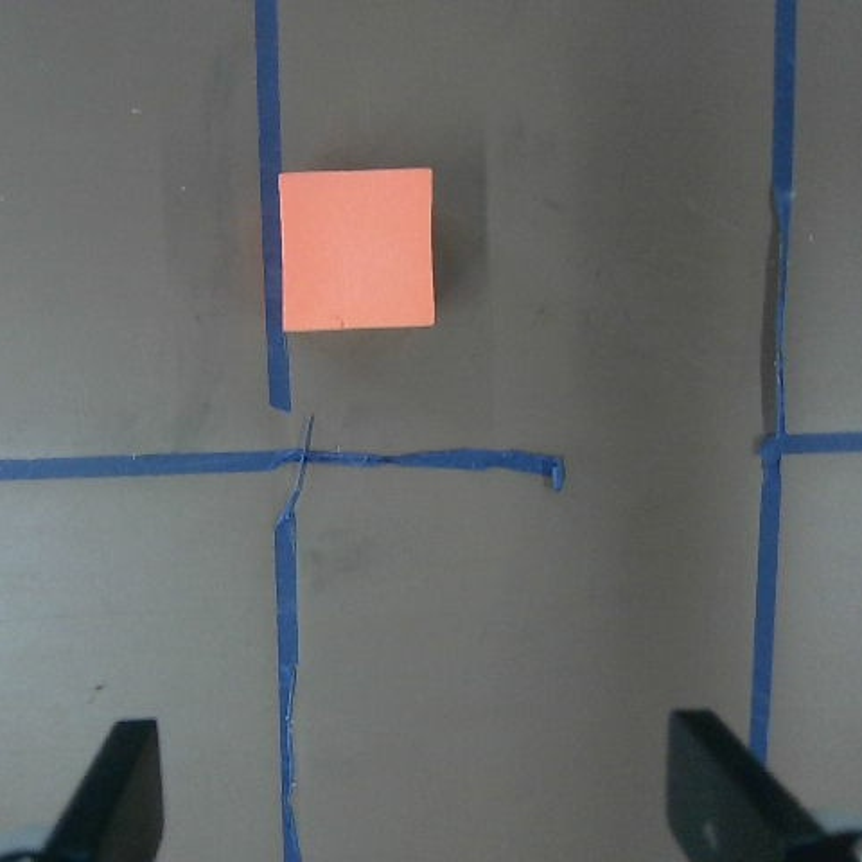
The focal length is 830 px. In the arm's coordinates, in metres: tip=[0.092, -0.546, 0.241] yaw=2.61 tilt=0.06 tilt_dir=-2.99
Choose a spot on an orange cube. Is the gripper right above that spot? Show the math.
Orange cube: at (356, 225)
Where the gripper would land: (354, 519)
Offset right in the image ≈ 0.001 m
Offset up in the image ≈ 0.128 m
Image right, in the arm's axes = (cos(yaw), sin(yaw)) = (cos(2.61), sin(2.61)) = (-0.862, 0.507)
Image up, in the arm's axes = (-sin(yaw), cos(yaw)) = (-0.507, -0.862)
Move = offset right × image right + offset up × image up = 0.001 × (-0.862, 0.507) + 0.128 × (-0.507, -0.862) = (-0.066, -0.110) m
New position = tip + move = (0.092, -0.546) + (-0.066, -0.110) = (0.026, -0.656) m
Length of the move = √((-0.066)² + (-0.110)²) = 0.128 m
Lined up (within 0.02 m)? 0.128 ≥ 0.02, so no
